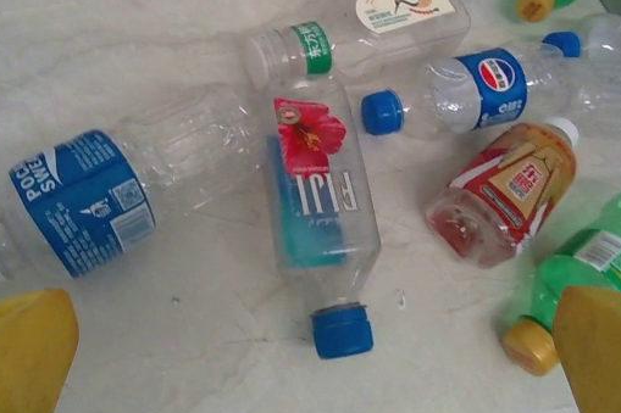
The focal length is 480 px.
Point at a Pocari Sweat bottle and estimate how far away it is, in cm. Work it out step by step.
Pixel: (86, 200)
Opposite edges: (65, 143), (124, 251)
Apparent span = √((124 − 65)² + (251 − 143)²) = 123 px
Actual span ≈ 5.9 cm
Distance from the camera = focal length × actual span / apparent span = 480 × 5.9 / 123 = 23.0 cm
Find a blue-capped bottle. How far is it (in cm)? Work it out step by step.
Pixel: (323, 224)
Opposite edges: (297, 80), (347, 354)
Apparent span = √((347 − 297)² + (354 − 80)²) = 279 px
Actual span ≈ 15.8 cm
Distance from the camera = focal length × actual span / apparent span = 480 × 15.8 / 279 = 27.2 cm
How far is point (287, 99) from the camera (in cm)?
28.4
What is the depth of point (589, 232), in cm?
31.1
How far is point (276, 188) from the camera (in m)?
0.265
